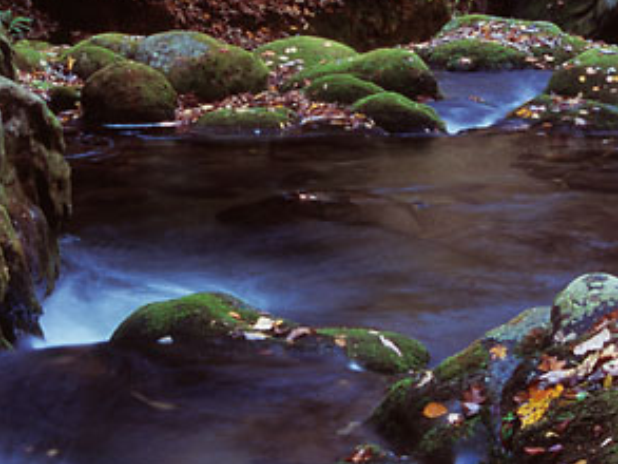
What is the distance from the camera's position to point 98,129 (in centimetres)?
1284

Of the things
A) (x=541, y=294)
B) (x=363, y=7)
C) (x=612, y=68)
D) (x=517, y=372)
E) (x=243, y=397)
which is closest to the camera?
(x=517, y=372)

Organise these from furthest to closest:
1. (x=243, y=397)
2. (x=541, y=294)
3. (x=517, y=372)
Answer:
(x=541, y=294)
(x=243, y=397)
(x=517, y=372)

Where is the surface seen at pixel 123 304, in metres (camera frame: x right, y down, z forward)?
(-1.29, 0.51, 8.19)

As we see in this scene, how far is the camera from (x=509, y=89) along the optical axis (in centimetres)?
1531

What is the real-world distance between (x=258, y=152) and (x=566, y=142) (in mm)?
3541

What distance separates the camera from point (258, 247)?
9434mm

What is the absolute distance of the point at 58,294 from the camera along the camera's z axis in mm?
8047

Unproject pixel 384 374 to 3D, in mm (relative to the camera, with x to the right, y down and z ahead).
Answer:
(428, 792, 6333)

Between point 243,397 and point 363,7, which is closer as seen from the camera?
point 243,397

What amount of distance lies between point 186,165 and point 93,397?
563 centimetres

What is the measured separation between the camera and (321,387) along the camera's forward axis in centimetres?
617

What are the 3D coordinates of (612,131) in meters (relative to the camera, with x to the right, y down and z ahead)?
(3.61, -1.19, 13.14)

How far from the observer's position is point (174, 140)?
12.6 meters

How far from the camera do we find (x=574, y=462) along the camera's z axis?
4.55m

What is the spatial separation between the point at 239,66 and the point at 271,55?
145cm

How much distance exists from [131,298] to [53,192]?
42.1 inches

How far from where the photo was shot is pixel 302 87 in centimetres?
1415

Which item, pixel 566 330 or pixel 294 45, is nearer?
pixel 566 330

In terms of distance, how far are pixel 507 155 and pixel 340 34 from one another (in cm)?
681

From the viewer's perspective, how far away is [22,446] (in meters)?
5.85

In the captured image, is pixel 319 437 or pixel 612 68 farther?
pixel 612 68

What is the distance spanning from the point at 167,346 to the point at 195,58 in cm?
775
